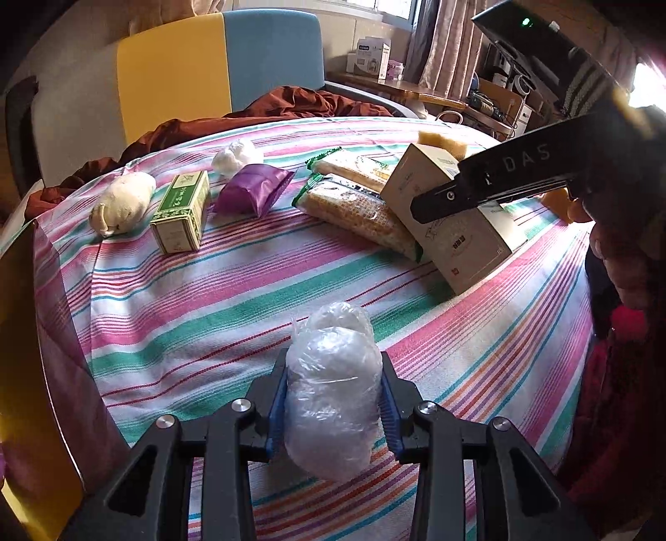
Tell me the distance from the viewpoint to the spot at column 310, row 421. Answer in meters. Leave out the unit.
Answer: 0.082
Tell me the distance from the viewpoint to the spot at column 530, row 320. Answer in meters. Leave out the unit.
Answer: 0.156
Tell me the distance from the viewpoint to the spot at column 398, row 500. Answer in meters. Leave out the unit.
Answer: 0.085
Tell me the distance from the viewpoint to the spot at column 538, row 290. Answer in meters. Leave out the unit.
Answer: 0.178
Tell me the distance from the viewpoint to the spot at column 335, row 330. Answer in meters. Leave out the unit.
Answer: 0.103
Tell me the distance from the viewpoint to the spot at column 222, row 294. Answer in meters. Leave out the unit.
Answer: 0.145
